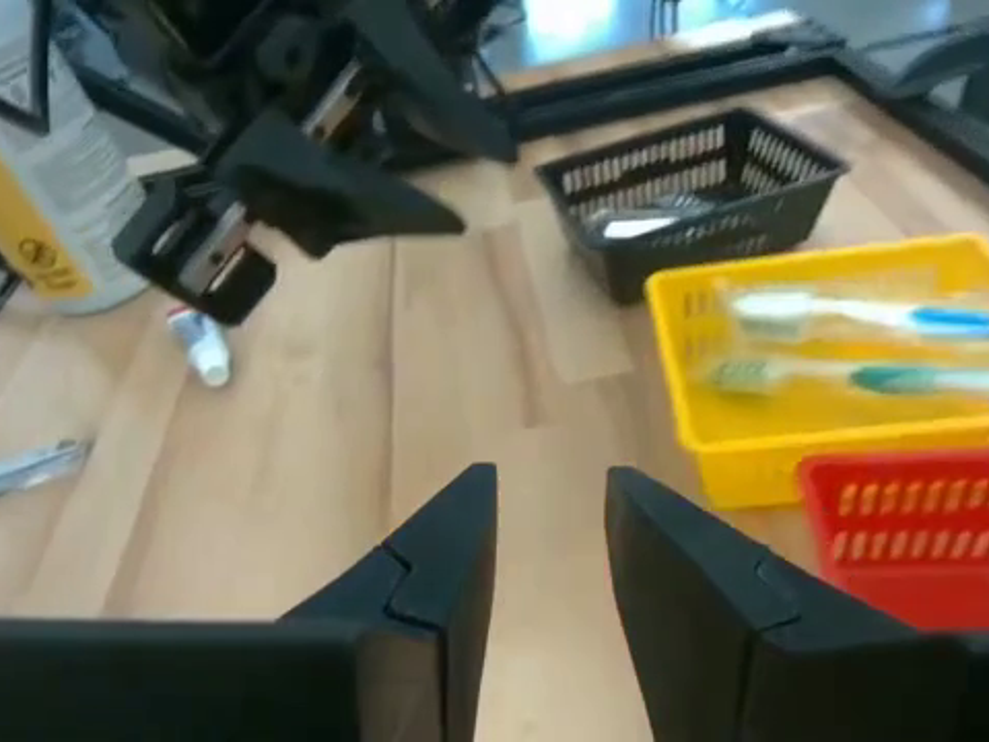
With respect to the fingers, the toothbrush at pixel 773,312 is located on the right.
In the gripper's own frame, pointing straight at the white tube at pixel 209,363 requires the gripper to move down.
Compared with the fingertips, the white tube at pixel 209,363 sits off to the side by 18.7 centimetres left.
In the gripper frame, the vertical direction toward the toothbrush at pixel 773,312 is down.
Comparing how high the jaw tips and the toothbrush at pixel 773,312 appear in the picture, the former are lower.
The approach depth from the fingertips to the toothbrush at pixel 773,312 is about 19.5 centimetres.
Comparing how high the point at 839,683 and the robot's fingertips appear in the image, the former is lower.
